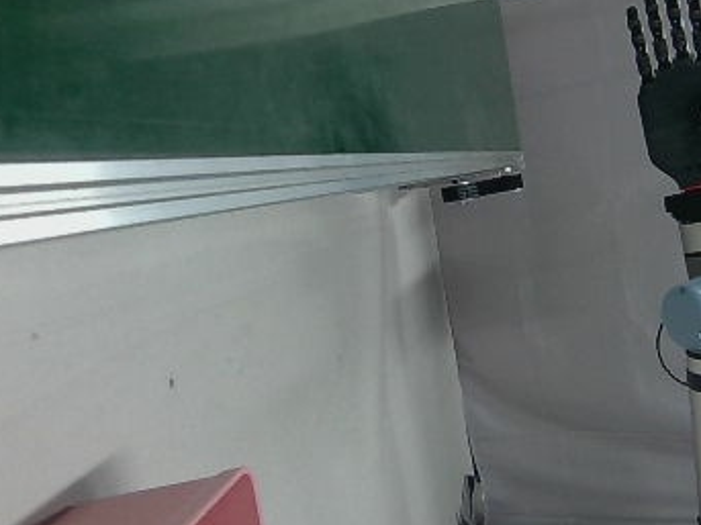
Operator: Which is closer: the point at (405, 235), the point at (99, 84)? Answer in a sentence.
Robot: The point at (99, 84) is nearer the lens.
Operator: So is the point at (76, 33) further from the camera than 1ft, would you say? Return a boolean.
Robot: false
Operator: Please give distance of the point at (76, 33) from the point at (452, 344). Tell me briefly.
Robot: Around 5ft.
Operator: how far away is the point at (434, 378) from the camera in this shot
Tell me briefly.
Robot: Around 5ft.
